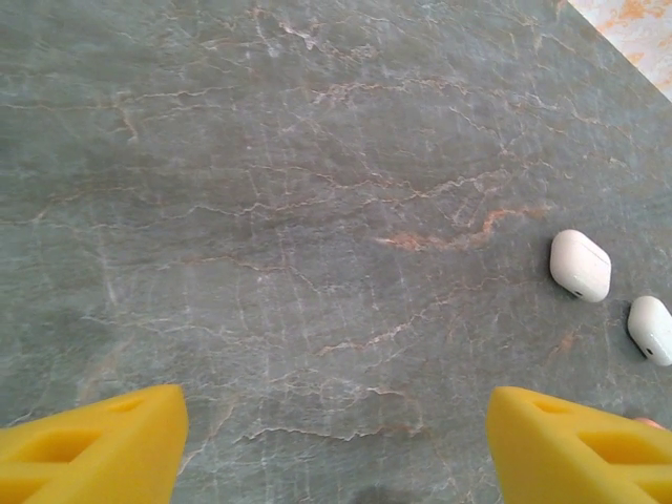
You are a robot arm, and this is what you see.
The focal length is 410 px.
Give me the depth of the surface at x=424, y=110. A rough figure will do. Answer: The camera is 0.27 metres from the surface at x=424, y=110.
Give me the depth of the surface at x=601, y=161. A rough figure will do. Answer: The camera is 0.39 metres from the surface at x=601, y=161.
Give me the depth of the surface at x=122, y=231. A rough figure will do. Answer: The camera is 0.16 metres from the surface at x=122, y=231.
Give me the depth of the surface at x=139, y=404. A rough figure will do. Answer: The camera is 0.08 metres from the surface at x=139, y=404.
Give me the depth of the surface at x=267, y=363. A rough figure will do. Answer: The camera is 0.18 metres from the surface at x=267, y=363.
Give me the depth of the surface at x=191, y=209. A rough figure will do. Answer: The camera is 0.18 metres from the surface at x=191, y=209.
